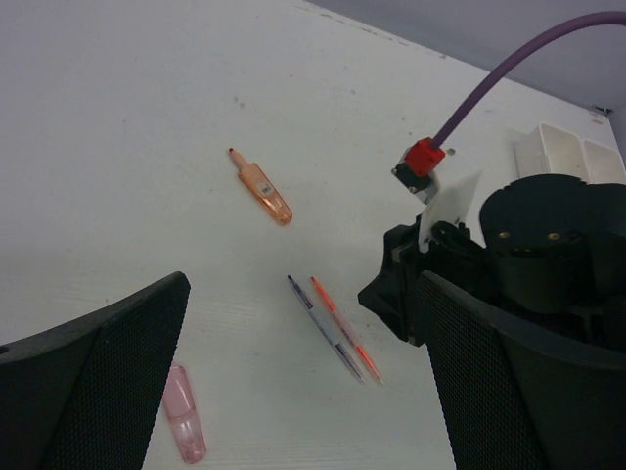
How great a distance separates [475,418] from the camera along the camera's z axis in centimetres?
9.8

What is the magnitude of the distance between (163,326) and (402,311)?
218 mm

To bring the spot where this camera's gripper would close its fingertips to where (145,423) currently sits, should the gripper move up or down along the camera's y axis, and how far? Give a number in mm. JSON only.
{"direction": "down", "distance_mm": 32}

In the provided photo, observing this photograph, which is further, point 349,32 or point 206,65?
point 349,32

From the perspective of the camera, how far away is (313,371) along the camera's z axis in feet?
1.337

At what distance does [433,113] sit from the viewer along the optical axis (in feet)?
2.055

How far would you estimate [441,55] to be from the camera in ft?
2.276

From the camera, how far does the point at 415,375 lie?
0.448 metres

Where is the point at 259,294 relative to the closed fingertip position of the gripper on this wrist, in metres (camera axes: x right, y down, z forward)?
(-0.056, 0.037, 0.267)

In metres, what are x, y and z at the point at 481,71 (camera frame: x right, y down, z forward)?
(0.311, -0.317, 0.722)

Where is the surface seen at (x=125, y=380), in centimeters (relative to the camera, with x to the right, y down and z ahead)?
(-5.2, 3.9, 10.2)

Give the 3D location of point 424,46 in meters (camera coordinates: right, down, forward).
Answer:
(0.196, -0.353, 0.699)

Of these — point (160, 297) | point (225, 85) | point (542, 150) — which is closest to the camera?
point (160, 297)

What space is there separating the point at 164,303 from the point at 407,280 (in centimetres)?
19.6

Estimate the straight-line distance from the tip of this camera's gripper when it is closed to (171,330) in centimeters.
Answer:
4.7

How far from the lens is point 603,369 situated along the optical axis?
5.7cm

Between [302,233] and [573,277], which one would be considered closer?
[573,277]

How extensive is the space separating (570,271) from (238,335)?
1.003ft

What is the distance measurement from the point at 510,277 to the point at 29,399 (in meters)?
0.200

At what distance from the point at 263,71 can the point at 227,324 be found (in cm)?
34.7

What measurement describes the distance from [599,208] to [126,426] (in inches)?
8.06

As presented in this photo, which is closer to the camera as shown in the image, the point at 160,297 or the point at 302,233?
the point at 160,297

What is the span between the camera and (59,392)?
76 millimetres

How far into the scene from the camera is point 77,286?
35.5 centimetres

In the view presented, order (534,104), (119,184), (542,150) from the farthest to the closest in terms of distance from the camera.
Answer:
1. (534,104)
2. (542,150)
3. (119,184)

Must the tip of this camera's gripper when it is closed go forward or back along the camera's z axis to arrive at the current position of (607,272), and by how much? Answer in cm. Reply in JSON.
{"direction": "forward", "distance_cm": 2.6}

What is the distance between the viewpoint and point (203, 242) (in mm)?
413
